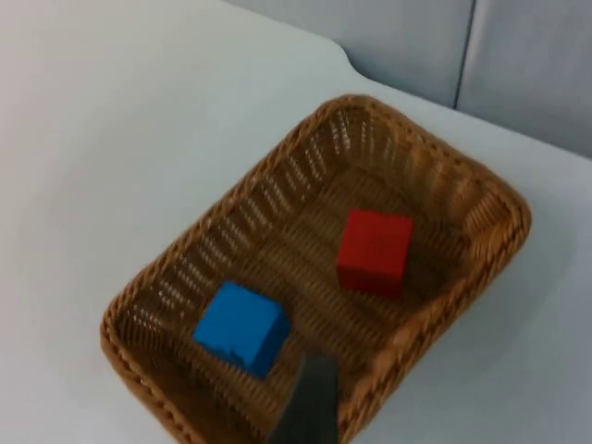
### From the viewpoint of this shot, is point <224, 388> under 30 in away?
Yes

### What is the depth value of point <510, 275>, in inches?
17.8 in

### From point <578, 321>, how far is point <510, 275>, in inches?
2.3 in

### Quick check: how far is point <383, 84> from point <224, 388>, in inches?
12.6 in

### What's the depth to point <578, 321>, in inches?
16.9 in

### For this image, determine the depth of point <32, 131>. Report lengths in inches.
23.3 in

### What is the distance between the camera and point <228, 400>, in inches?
17.0 in

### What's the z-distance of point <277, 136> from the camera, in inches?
21.4 in

